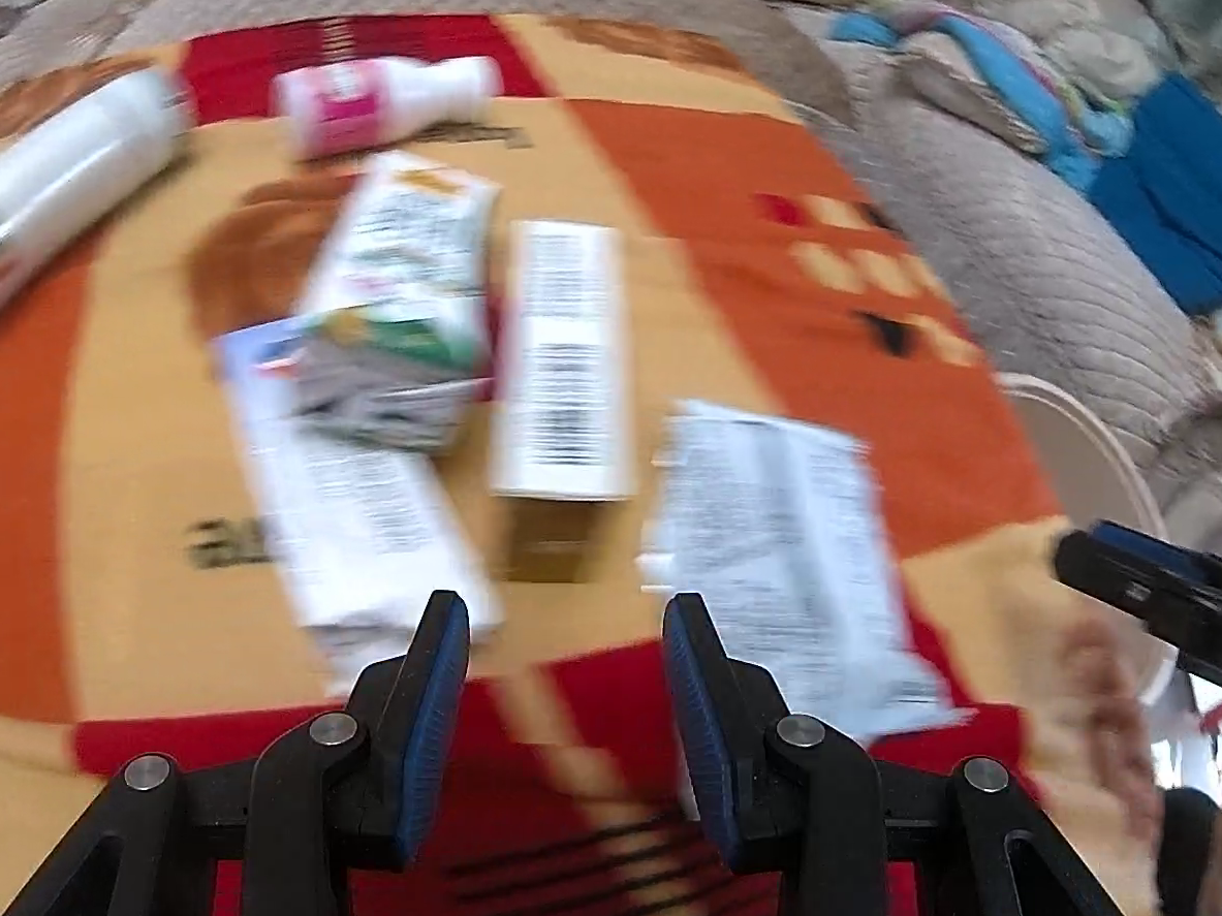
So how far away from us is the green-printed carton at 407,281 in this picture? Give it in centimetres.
Roughly 16.9cm
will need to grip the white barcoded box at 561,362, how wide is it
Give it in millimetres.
Roughly 33mm
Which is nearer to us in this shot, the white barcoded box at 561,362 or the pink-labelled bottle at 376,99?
The white barcoded box
